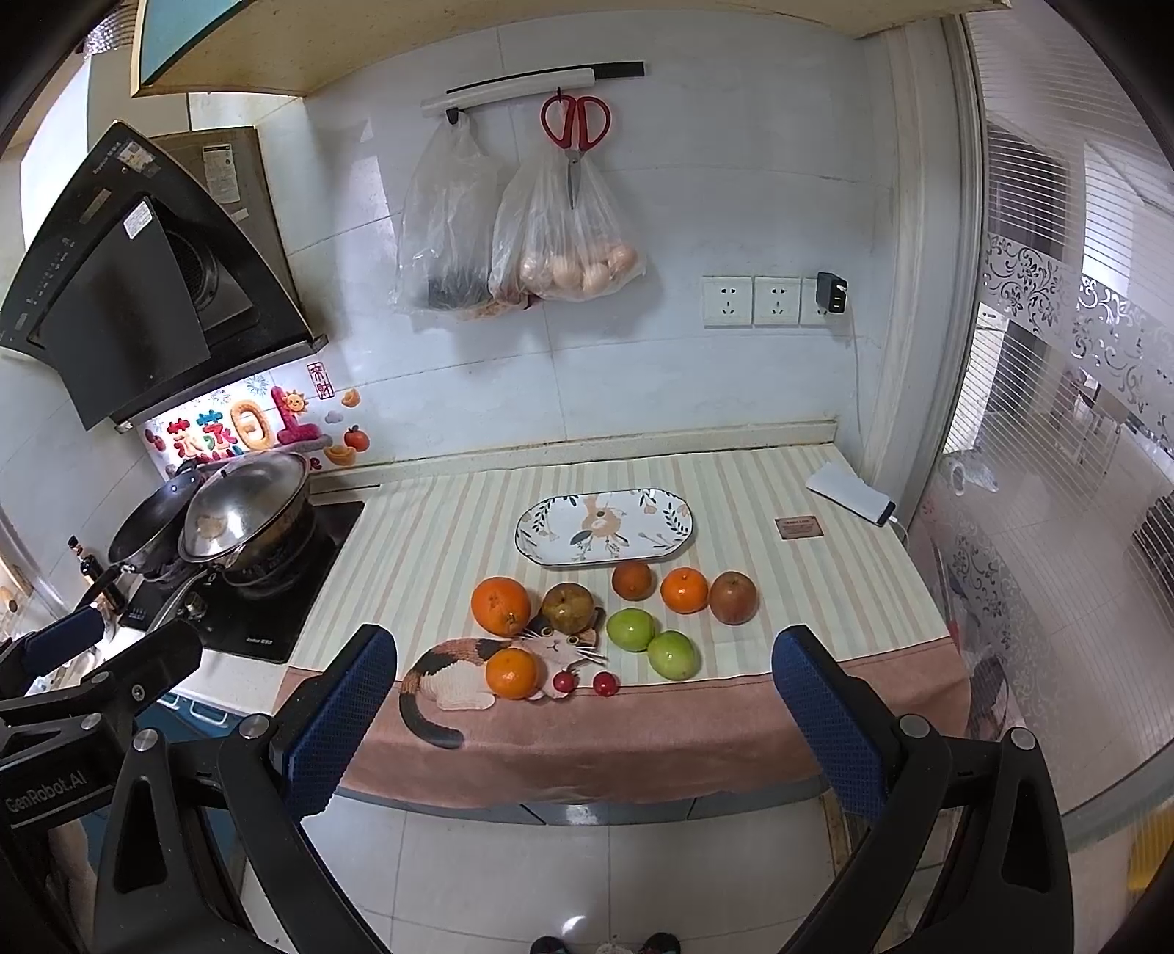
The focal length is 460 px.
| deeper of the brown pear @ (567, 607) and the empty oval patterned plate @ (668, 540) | empty oval patterned plate |
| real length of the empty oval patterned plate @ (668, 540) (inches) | 11 |
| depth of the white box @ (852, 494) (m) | 0.69 |
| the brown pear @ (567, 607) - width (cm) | 7 |
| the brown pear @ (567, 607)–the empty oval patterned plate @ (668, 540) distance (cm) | 21 |
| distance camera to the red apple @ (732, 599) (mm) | 531 |
